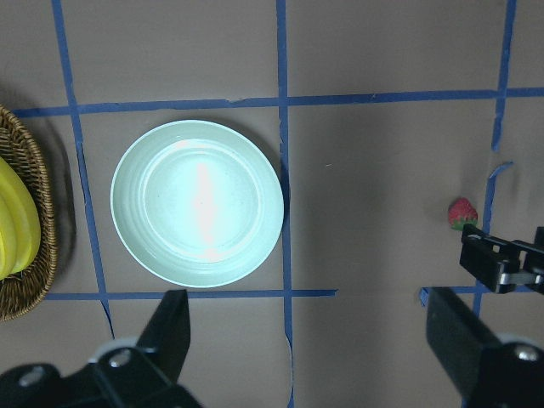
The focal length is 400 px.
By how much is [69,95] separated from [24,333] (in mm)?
328

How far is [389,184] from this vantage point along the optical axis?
0.464m

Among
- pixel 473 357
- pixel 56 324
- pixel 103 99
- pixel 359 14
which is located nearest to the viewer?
pixel 473 357

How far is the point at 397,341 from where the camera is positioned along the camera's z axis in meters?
0.521

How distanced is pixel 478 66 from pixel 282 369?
44.1 centimetres

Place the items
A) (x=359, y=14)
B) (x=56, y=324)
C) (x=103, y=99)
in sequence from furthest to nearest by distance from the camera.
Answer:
(x=56, y=324)
(x=103, y=99)
(x=359, y=14)

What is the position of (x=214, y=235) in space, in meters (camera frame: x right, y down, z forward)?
(-0.078, 0.039, 0.482)

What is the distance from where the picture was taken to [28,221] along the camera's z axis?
17.55 inches

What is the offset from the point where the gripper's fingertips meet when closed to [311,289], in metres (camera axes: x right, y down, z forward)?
(0.030, 0.071, 0.345)

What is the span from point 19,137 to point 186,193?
0.194 m

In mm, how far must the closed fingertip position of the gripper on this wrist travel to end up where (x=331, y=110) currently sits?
321

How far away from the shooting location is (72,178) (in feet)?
1.555

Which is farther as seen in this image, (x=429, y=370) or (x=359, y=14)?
(x=429, y=370)

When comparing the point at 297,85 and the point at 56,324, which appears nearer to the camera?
the point at 297,85

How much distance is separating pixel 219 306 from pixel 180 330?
39.6cm

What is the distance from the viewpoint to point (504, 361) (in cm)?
9.9

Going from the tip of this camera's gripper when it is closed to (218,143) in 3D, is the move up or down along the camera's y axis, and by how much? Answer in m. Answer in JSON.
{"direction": "up", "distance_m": 0.105}

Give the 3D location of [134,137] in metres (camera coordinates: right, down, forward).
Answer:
(-0.166, -0.075, 0.458)

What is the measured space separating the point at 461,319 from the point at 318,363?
45.2cm

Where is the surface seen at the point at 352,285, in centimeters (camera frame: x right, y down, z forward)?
(9.2, 10.4, 50.1)

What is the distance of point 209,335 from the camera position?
1.727ft

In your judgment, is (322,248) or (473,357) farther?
(322,248)

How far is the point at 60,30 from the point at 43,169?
153mm

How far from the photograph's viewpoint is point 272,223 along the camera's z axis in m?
0.466

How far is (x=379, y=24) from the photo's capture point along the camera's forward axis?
418mm

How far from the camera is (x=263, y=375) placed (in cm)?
54.2

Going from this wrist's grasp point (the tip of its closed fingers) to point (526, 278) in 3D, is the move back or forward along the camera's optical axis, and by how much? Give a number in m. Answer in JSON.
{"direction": "forward", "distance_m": 0.158}
